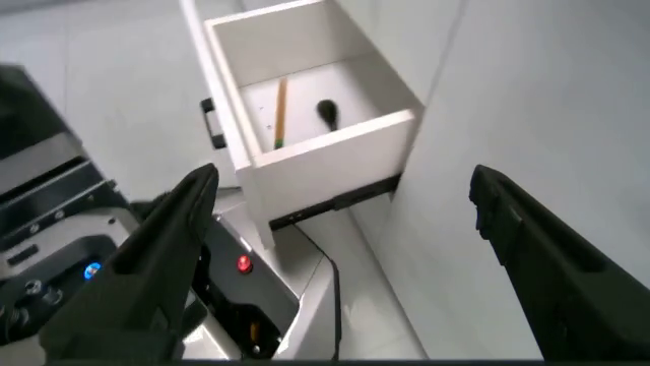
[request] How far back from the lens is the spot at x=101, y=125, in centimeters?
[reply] 109.9
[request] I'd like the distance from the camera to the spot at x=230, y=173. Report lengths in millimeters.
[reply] 946
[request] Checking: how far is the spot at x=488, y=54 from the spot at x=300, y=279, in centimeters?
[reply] 45.4
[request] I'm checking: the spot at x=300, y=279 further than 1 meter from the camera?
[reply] No.
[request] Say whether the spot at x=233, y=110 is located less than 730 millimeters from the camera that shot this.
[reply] Yes.
